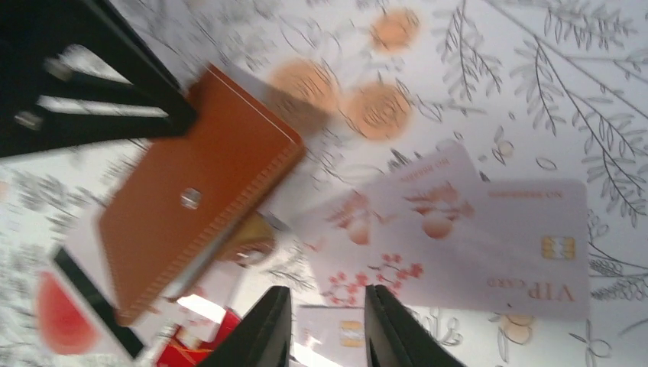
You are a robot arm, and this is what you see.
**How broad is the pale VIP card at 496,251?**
about 5.2 cm

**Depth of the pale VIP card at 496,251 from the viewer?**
about 13.5 cm

